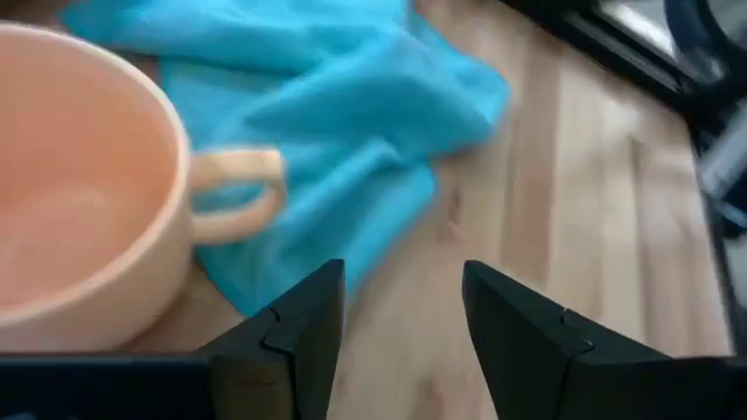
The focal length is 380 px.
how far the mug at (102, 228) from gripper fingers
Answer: Looks like 145 millimeters.
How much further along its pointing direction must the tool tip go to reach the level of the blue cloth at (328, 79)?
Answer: Roughly 138 millimeters.
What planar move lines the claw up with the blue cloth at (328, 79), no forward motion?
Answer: The move is 38 millimeters to the left and 54 millimeters up.
